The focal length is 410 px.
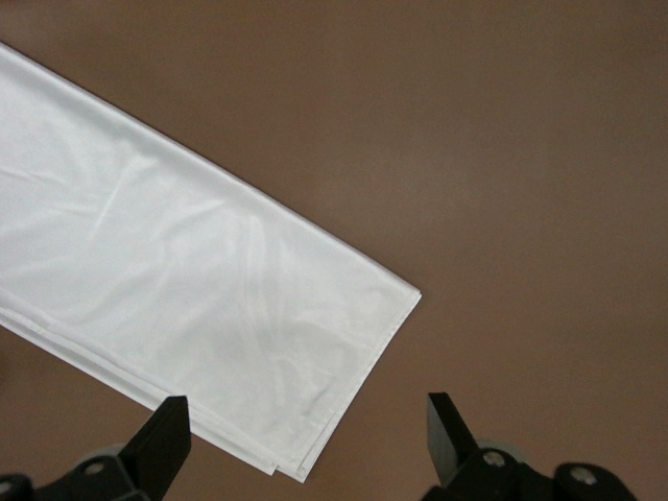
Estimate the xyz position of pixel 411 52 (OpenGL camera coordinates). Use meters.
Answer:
(0.104, 0.277, -0.557)

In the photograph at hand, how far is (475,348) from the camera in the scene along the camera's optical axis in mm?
582

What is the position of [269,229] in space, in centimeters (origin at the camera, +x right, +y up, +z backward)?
(-9.4, 3.2, -56.8)

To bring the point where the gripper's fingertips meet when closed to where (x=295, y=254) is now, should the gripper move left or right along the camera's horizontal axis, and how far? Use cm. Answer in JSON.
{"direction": "left", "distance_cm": 4.7}

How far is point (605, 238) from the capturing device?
1.874ft

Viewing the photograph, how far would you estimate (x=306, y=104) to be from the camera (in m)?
0.561

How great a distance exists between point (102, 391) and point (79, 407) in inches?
1.68

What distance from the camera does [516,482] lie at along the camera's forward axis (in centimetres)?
9.7

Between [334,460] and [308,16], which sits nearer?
[308,16]

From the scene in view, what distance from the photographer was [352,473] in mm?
595

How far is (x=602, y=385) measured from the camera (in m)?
0.585

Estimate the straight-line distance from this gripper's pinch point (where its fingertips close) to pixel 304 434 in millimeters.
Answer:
472

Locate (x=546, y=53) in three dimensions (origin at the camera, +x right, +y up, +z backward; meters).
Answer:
(0.292, 0.276, -0.556)

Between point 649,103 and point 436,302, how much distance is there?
405 millimetres

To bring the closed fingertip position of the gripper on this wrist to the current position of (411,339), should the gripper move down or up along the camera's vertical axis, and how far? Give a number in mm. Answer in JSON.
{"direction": "down", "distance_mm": 66}

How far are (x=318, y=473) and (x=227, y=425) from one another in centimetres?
15.3

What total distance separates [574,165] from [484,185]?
13.0 centimetres

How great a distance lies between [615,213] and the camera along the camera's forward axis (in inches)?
22.40

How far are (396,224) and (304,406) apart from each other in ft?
0.964

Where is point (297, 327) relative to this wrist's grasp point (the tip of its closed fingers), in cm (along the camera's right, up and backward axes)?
(-4.4, -4.8, -41.5)

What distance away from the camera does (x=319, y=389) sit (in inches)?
22.99

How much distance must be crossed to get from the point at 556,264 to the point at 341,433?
0.396 m

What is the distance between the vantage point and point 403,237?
0.573 m
